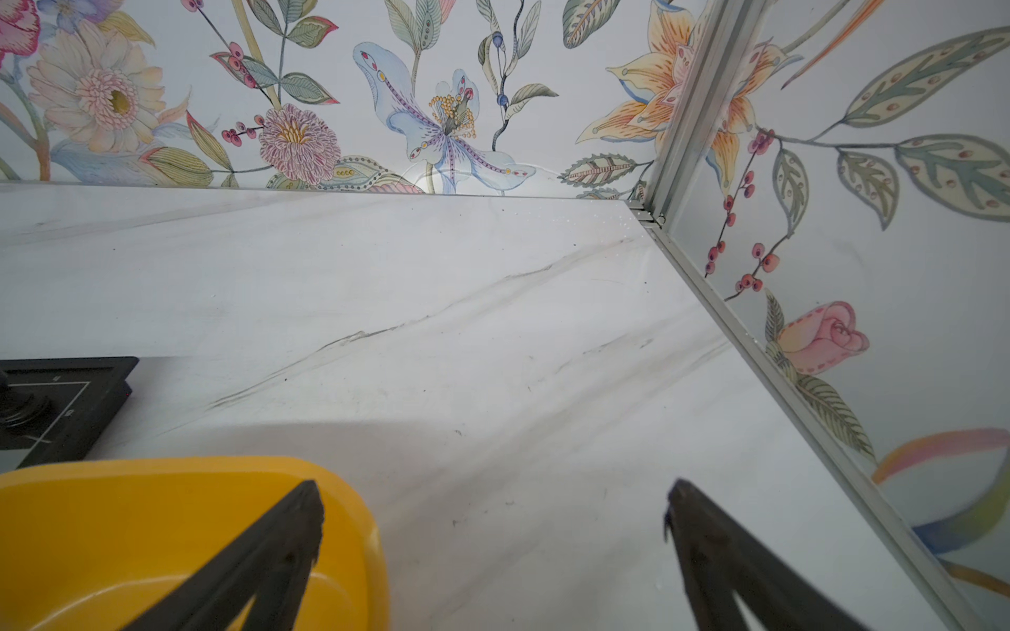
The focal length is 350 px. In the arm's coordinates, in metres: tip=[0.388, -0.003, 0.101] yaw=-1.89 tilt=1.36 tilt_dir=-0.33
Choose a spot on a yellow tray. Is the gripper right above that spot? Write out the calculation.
Yellow tray: pixel (137, 519)
Where the gripper would land: (472, 598)
Offset right in the picture ≈ -0.124 m
Offset up in the picture ≈ 0.012 m
Picture right, in the arm's axes = (cos(yaw), sin(yaw)) = (cos(-1.89), sin(-1.89)) = (-0.314, -0.949)
Picture up, in the arm's axes = (-sin(yaw), cos(yaw)) = (0.949, -0.314)
Move = offset right × picture right + offset up × picture up = -0.124 × (-0.314, -0.949) + 0.012 × (0.949, -0.314) = (0.050, 0.114) m
Goal = tip + move = (0.388, -0.003) + (0.050, 0.114) = (0.438, 0.111) m
Length of the move = √(0.050² + 0.114²) = 0.124 m
Lined up (within 0.02 m)? 0.124 ≥ 0.02, so no
